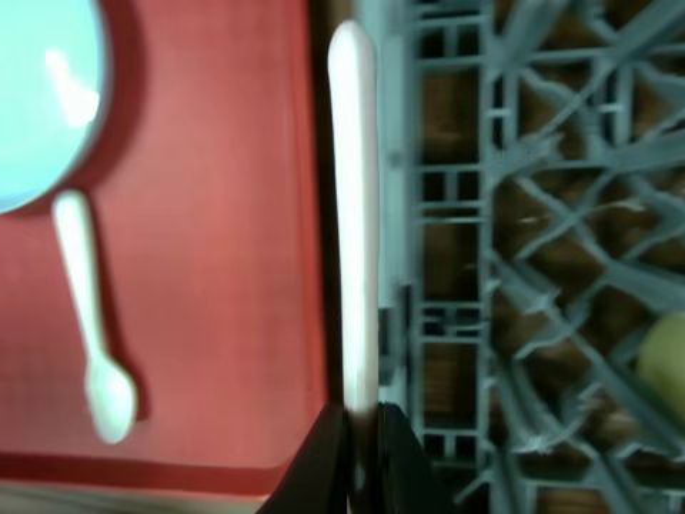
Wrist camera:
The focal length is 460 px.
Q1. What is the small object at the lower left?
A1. It is a small spoon.

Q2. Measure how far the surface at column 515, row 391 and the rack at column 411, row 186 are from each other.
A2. Estimated: 12.5 cm.

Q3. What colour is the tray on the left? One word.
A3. Red

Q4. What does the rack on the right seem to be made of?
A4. It seems to be made of plastic.

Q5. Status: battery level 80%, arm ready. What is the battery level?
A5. 80%

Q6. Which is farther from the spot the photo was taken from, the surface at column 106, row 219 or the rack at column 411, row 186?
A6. The surface at column 106, row 219, it's more distant.

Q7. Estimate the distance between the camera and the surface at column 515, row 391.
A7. Close to 24.7 cm.

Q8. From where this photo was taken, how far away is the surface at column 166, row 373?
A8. About 29.8 cm from the camera.

